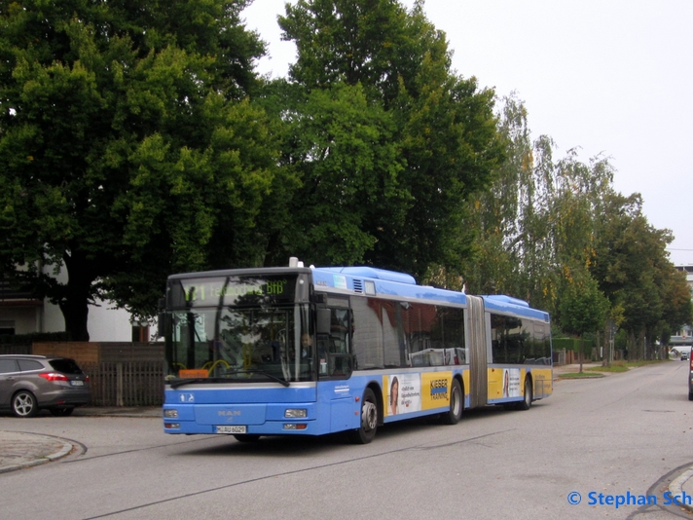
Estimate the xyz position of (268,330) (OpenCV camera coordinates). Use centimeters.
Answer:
(-118, 106, 1272)

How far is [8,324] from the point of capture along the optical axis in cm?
3196

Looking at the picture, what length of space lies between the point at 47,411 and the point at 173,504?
51.1ft

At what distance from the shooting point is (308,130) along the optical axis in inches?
1036

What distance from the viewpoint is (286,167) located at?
83.6ft

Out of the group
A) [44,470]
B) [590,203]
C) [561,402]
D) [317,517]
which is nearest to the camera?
[317,517]

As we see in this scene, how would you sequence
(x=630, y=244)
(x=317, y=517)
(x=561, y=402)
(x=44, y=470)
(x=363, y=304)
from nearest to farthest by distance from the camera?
(x=317, y=517), (x=44, y=470), (x=363, y=304), (x=561, y=402), (x=630, y=244)

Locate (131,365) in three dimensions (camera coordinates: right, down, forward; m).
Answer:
(-5.89, 2.90, 23.19)

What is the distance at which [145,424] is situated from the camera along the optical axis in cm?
1908

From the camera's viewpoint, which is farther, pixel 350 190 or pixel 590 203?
pixel 590 203

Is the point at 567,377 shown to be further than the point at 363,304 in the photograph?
Yes

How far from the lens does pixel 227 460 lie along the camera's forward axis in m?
12.5

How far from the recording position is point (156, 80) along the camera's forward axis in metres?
21.0

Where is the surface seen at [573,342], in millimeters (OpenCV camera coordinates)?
(18791, 6800, 70109)

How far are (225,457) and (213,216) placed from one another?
9.80 meters

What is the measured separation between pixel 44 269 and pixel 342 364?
67.7ft

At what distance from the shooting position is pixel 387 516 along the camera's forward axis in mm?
8041

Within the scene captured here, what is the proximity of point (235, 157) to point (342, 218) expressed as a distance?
6.26 metres

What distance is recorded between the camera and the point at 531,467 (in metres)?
11.4

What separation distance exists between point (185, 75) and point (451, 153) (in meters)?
9.74

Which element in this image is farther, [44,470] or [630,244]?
[630,244]

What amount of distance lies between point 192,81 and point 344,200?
6.89m

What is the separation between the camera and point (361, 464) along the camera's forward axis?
38.3ft
